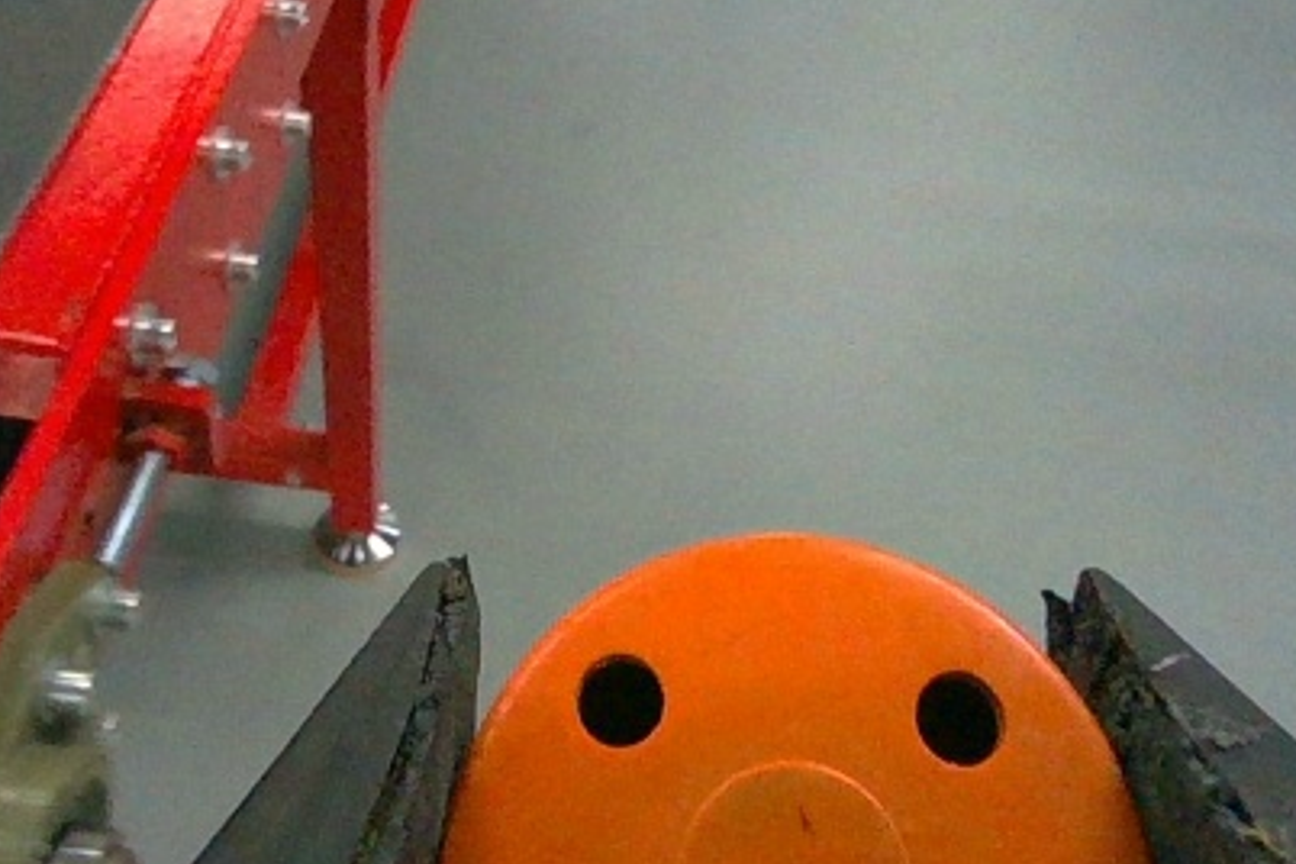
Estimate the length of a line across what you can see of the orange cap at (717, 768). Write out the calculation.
Physical size ~ 4.2 cm
Edges: (469, 768), (1117, 768)
Size in the image = 1117 - 469 = 648 px
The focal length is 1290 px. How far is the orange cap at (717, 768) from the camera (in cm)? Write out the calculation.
Depth = focal length * physical size / size in the image = 1290 * 4.2 / 648 = 8.4 cm
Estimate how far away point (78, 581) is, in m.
0.331
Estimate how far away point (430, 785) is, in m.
0.082
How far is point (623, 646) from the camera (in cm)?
8.6
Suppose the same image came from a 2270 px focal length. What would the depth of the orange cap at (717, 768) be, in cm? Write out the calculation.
Depth = focal length * physical size / size in the image = 2270 * 4.2 / 648 = 14.7 cm
